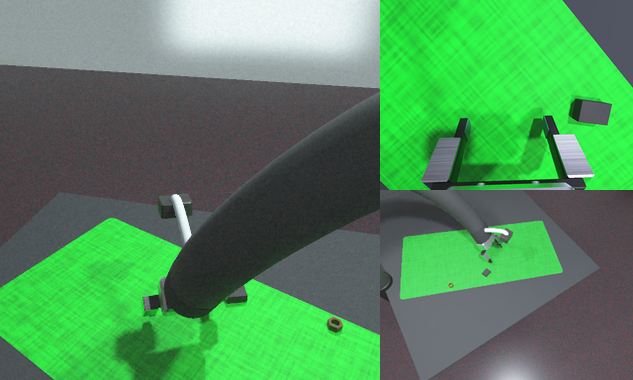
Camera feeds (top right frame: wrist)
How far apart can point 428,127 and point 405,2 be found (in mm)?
146

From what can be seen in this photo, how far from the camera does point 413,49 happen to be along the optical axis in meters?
0.15

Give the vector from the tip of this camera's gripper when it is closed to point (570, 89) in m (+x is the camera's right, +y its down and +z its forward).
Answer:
(0.075, -0.035, 0.009)

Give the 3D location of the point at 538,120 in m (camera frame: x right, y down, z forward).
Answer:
(0.039, 0.030, 0.157)

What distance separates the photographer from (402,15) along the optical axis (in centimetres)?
14.8

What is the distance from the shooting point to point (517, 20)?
0.477ft

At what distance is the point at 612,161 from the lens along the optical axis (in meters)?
0.16

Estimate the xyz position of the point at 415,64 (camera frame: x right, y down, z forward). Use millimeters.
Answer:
(-108, -36, 154)

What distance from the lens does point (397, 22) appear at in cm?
14.9

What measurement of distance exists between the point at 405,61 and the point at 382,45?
32 mm

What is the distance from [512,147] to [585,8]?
0.18m

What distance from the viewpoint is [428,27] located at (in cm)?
14.9

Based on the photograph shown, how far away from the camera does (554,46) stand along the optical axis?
0.484ft

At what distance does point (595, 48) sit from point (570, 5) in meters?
0.06

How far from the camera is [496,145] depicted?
162 millimetres

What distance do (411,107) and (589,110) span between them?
20.7 centimetres

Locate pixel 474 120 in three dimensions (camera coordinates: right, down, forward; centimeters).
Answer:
(-3.9, 3.2, 16.0)

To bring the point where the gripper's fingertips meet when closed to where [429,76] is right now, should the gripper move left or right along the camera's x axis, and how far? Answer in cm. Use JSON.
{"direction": "left", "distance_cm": 9.2}

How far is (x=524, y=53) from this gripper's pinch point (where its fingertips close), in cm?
7.9

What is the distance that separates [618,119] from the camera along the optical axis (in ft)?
0.51
